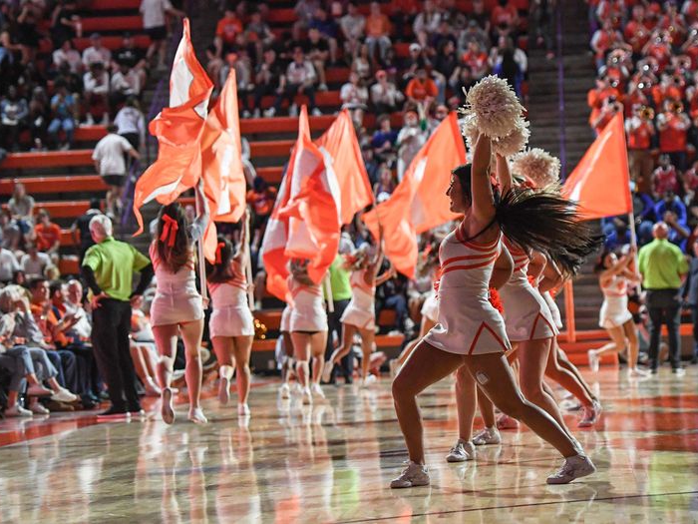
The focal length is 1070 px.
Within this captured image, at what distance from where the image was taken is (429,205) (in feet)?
41.1

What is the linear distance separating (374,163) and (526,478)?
42.9ft

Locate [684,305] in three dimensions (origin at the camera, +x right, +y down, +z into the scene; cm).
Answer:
(513, 67, 1625)

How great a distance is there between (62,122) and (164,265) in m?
12.8

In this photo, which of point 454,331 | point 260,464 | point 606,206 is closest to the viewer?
point 454,331

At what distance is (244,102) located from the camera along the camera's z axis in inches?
827

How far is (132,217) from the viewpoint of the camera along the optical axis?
18.1 metres

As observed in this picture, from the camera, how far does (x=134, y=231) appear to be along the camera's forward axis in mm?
18212

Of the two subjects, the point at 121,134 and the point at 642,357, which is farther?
the point at 121,134

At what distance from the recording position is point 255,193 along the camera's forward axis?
57.5 ft

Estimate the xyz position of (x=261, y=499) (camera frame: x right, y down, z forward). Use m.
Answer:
(-0.44, 1.18, 5.34)

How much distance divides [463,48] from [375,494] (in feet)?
54.2

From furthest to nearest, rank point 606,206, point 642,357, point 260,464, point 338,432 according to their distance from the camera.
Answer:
point 642,357
point 606,206
point 338,432
point 260,464

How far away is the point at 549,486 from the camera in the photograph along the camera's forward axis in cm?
529

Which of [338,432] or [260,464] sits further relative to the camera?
[338,432]

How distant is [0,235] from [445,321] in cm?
1317

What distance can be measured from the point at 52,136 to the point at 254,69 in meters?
4.27

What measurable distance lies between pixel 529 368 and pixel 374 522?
1.91 metres

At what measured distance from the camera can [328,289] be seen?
12.7 metres

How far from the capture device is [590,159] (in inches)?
468

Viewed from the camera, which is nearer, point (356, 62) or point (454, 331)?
point (454, 331)

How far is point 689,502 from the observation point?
4781 millimetres

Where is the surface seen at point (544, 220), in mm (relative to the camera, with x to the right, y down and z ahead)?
(967, -207, 5260)
